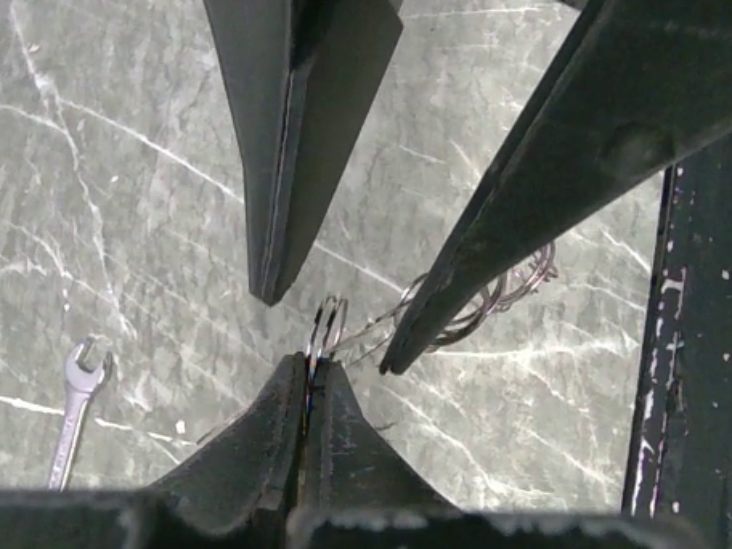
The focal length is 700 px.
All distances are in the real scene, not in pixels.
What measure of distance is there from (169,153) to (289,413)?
0.391 meters

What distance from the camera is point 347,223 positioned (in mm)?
418

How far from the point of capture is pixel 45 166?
1.621 feet

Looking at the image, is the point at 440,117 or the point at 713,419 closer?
the point at 713,419

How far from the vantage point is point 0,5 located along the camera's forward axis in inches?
21.26

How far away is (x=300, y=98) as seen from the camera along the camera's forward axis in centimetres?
10.2

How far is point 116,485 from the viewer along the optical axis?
16.78 inches

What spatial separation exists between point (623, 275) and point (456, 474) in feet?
0.452

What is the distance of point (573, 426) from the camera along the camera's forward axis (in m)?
0.360

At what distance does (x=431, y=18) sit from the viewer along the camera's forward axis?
16.96 inches

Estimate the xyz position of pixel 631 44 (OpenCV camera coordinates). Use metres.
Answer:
(0.027, -0.023, 0.071)

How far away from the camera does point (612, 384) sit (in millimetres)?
360

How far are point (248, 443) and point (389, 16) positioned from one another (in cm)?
7.6

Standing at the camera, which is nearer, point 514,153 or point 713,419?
point 514,153

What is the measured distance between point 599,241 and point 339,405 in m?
0.296

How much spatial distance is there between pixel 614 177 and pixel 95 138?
1.516ft

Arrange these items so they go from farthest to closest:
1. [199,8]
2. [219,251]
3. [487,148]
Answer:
[199,8], [219,251], [487,148]

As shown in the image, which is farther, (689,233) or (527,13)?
(527,13)

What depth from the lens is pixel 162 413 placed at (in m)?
0.427

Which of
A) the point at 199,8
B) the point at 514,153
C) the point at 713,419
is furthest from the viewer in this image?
the point at 199,8

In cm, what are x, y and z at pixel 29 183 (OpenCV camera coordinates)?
(-24.4, -6.6, 49.5)

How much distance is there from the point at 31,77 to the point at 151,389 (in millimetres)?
263

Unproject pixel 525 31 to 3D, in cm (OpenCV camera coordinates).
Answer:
(9.3, -14.2, 41.2)
